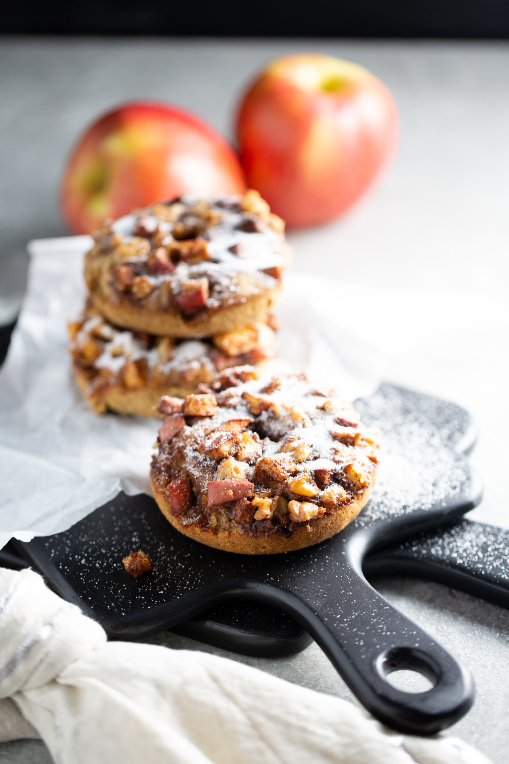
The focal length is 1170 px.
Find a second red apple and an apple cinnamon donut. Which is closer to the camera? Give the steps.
Second red apple: at (315, 134), depth ≈ 57.6 cm
Apple cinnamon donut: at (261, 463), depth ≈ 36.6 cm
Compare the depths: 36.6 < 57.6
Answer: apple cinnamon donut
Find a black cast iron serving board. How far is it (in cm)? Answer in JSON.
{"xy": [294, 577], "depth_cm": 36.0}
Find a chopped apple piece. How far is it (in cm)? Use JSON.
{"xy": [227, 490], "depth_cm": 36.1}
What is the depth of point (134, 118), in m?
0.563
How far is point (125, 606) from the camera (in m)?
0.361
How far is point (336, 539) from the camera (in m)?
0.374
